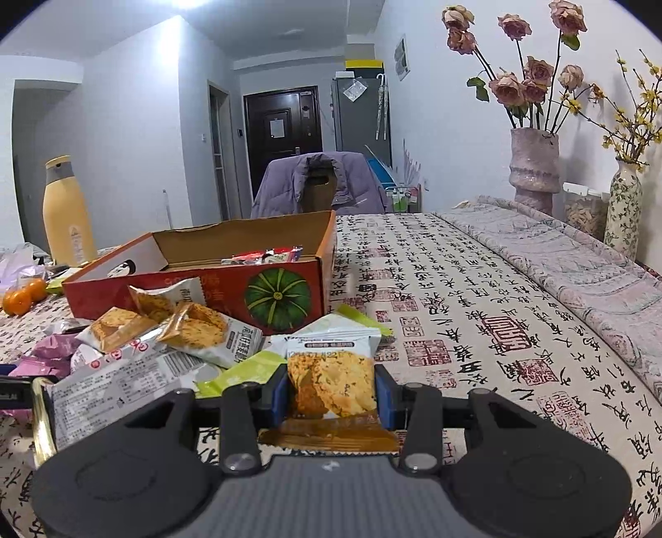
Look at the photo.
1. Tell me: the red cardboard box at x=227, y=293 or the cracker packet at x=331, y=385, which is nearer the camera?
The cracker packet.
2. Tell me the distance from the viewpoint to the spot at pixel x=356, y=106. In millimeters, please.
Approximately 2645 millimeters.
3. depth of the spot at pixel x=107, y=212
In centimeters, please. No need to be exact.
Approximately 255 centimeters.
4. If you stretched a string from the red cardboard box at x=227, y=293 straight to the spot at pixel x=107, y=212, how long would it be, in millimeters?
Approximately 3381 millimeters.
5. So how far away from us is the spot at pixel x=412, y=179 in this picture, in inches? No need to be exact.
Approximately 85 inches.
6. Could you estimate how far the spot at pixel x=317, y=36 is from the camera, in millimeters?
Approximately 2941 millimeters.
